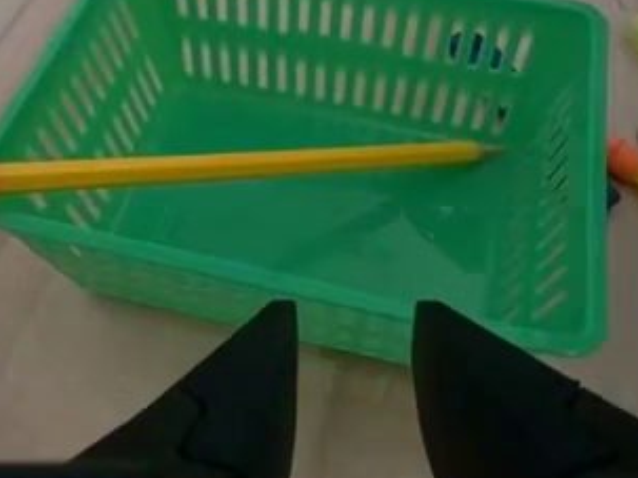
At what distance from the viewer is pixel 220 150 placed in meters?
0.238

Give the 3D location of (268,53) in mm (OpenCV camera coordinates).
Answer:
(-18, -65, 236)

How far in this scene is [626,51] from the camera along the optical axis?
0.892 feet

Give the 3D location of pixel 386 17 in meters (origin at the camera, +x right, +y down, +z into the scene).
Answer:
(0.021, -0.070, 0.215)

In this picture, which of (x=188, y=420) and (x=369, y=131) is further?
(x=369, y=131)

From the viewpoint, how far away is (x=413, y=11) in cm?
21.2

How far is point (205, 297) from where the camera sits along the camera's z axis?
0.590 feet

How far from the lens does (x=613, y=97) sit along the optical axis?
0.258 m

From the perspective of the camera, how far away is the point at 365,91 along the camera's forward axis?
0.778ft

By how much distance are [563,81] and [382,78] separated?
59mm

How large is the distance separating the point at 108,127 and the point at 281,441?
16.1 cm

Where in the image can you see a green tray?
(278, 236)

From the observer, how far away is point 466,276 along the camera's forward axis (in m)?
0.215

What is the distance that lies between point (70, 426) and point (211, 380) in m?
0.131

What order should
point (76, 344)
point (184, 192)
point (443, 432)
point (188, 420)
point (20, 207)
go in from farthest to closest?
point (184, 192)
point (76, 344)
point (20, 207)
point (443, 432)
point (188, 420)

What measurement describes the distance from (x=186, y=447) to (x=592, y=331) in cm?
10.8

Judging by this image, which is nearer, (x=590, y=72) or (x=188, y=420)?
(x=188, y=420)

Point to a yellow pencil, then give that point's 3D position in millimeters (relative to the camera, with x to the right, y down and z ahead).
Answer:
[215,169], at (-29, -20, 190)

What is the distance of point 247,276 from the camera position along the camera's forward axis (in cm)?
15.4
